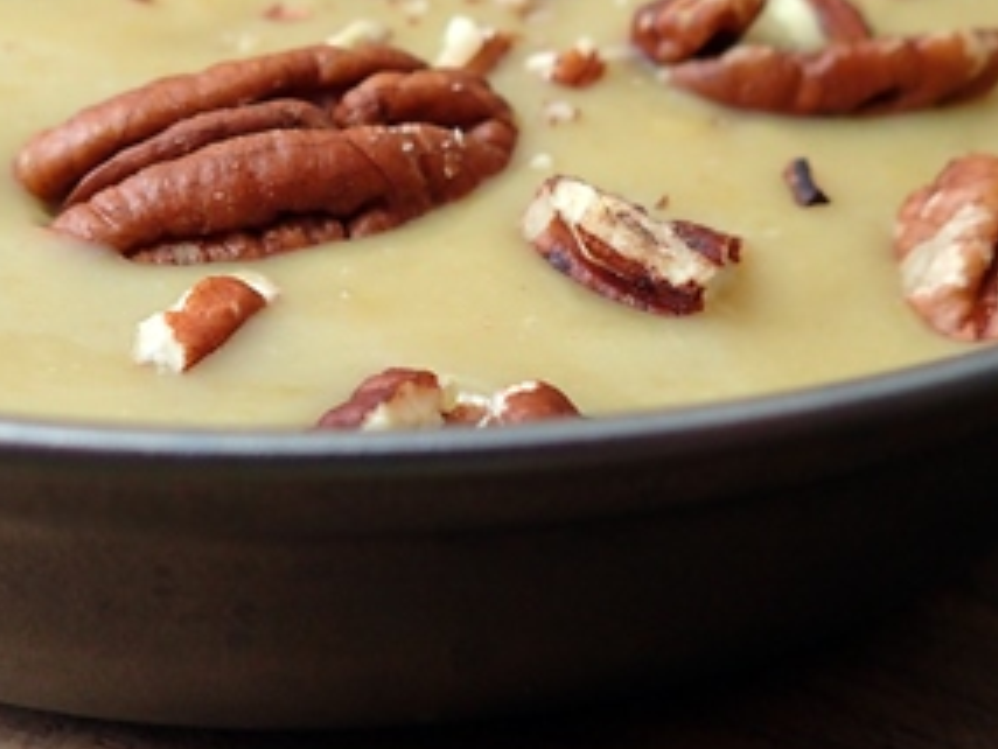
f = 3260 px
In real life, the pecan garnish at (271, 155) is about 1.3 inches long.
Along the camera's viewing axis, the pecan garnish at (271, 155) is 8.2 inches out.
